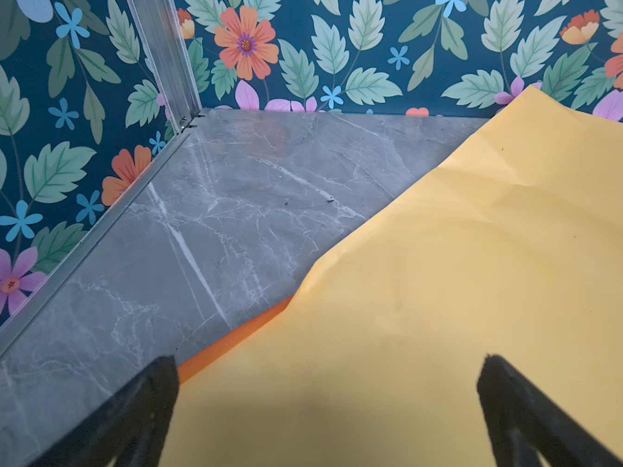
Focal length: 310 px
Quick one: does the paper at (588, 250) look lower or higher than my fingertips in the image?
Higher.

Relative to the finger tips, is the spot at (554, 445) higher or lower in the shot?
Lower.

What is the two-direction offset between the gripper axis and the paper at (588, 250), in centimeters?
Right: 20.8 centimeters; down: 6.0 centimeters.

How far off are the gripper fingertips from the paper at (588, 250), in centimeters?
25.8 centimeters.

